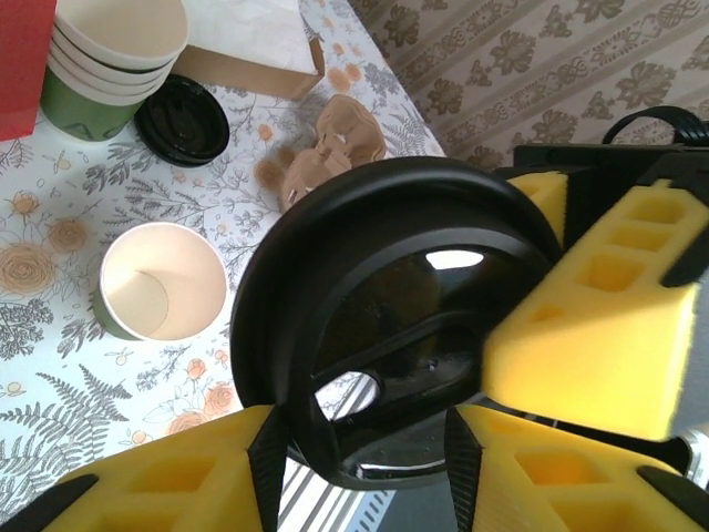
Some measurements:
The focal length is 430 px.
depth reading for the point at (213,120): 17.9 inches.
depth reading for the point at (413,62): 30.3 inches.
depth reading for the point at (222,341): 17.0 inches.
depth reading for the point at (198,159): 16.6 inches.
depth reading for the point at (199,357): 16.3 inches.
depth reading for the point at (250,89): 20.5 inches.
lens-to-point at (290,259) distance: 3.5 inches.
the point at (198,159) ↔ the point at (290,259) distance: 14.9 inches.
